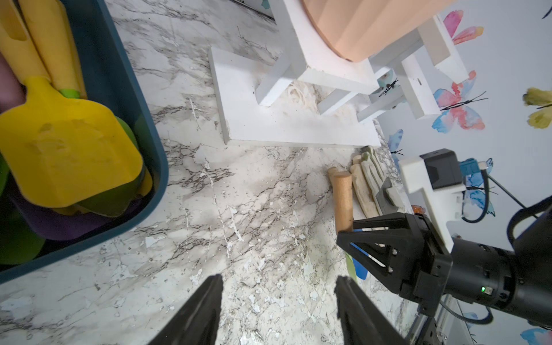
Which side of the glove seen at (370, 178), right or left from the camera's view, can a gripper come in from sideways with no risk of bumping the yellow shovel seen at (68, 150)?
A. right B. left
A. right
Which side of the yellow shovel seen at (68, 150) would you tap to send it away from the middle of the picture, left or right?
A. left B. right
B. right
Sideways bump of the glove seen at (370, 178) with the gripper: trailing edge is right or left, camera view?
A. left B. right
A. left
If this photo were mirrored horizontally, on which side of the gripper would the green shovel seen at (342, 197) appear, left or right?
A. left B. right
A. left
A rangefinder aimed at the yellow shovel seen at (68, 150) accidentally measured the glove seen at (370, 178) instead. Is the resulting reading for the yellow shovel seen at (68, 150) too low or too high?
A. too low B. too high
B. too high
